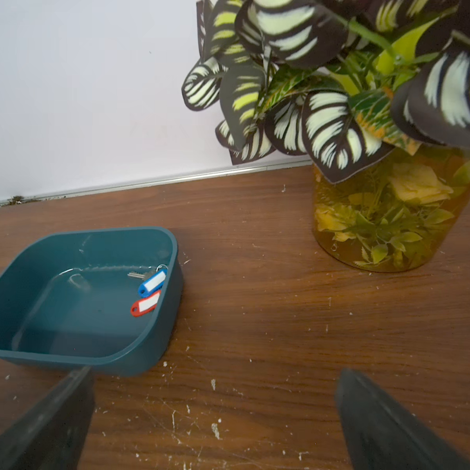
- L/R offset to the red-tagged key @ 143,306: Left 0.08 m.
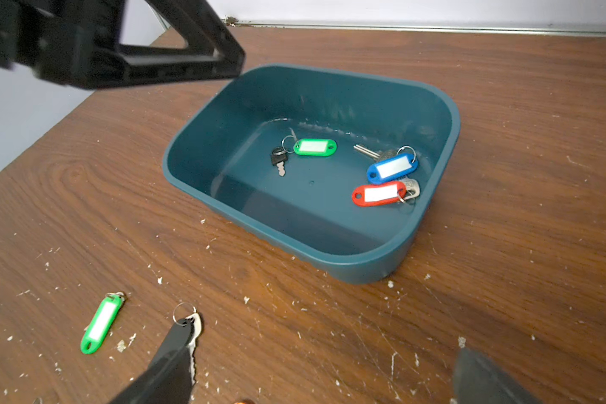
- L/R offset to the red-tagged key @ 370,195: Right 0.05 m.
